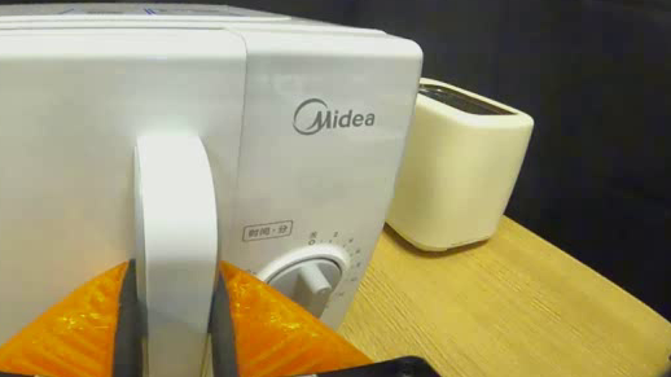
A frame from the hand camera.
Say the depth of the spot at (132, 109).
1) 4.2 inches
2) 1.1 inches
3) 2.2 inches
1) 4.2 inches
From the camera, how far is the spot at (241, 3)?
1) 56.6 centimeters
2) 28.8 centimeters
1) 56.6 centimeters
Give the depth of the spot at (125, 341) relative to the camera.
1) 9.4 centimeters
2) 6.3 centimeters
1) 9.4 centimeters
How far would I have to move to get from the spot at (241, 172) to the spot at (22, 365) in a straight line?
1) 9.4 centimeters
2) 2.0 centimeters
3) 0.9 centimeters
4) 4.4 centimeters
1) 9.4 centimeters
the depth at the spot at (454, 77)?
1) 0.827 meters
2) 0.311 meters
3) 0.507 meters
1) 0.827 meters
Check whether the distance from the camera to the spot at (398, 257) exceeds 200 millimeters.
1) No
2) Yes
2) Yes
